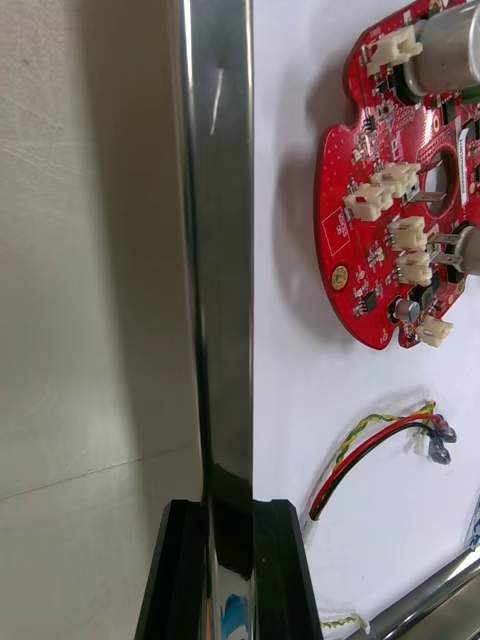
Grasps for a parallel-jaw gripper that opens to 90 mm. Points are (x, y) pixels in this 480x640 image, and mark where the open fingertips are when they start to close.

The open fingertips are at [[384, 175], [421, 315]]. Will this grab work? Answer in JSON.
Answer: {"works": false, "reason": "blocked"}

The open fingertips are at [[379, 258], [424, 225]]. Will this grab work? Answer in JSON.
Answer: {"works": true}

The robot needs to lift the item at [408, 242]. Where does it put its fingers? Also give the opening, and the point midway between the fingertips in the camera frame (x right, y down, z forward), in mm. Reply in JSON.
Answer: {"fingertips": [[380, 269], [428, 239]], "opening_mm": 23, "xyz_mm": [54, -20, 122]}

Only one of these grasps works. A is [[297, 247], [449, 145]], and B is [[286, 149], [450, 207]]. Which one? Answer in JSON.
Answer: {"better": "A", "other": "blocked"}

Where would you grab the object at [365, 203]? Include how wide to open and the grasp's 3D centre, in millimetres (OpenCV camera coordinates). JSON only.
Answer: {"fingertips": [[318, 233], [434, 153]], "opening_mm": 51, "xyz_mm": [43, -37, 112]}

